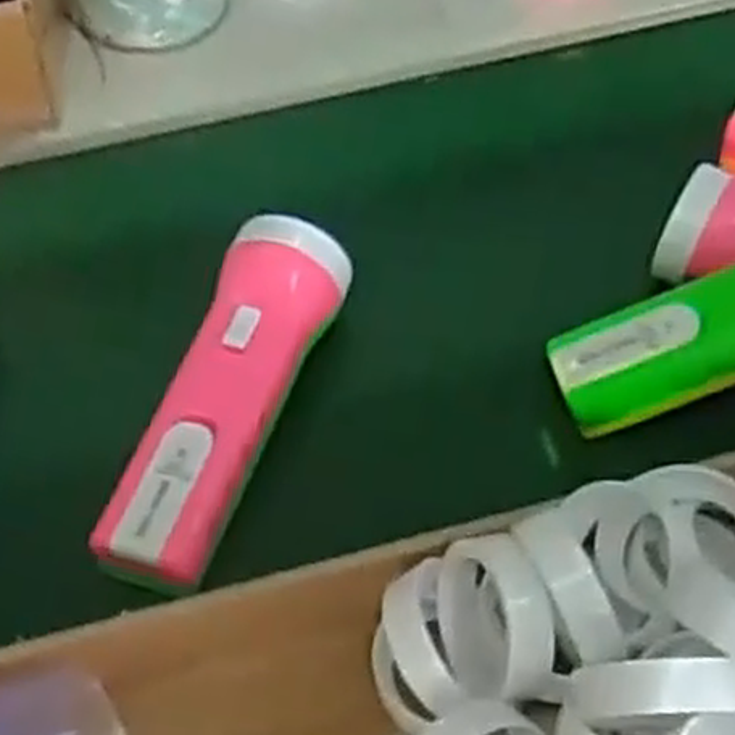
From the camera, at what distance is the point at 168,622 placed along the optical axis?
425mm

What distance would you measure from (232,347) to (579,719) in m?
0.21

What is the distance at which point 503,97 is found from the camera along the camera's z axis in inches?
28.36

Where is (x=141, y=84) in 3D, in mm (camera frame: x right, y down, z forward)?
(-122, -152, 683)

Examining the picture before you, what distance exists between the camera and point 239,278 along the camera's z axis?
53.6 centimetres

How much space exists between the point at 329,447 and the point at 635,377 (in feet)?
0.49

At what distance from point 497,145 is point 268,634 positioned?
38.1 centimetres

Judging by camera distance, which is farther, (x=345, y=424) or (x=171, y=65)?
(x=171, y=65)

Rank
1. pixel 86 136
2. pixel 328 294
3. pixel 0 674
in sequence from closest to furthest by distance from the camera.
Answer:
pixel 0 674 < pixel 328 294 < pixel 86 136

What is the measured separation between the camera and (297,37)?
2.333 ft

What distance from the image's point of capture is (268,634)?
43.6 cm

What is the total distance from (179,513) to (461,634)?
11.6 cm

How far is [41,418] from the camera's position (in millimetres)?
545

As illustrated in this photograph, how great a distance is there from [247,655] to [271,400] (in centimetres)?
11.1

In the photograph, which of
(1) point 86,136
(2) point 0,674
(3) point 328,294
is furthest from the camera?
(1) point 86,136

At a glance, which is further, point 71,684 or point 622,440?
point 622,440

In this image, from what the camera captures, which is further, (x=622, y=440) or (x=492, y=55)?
(x=492, y=55)

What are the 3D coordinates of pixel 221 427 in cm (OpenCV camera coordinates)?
(-5.6, 2.3, 48.9)

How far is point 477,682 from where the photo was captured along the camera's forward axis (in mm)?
412

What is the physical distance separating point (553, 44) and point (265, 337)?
295 mm

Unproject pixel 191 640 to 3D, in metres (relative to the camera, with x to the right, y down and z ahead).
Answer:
(-0.060, 0.093, 0.431)

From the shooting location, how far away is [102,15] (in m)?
0.68

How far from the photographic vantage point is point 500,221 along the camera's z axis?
29.20 inches
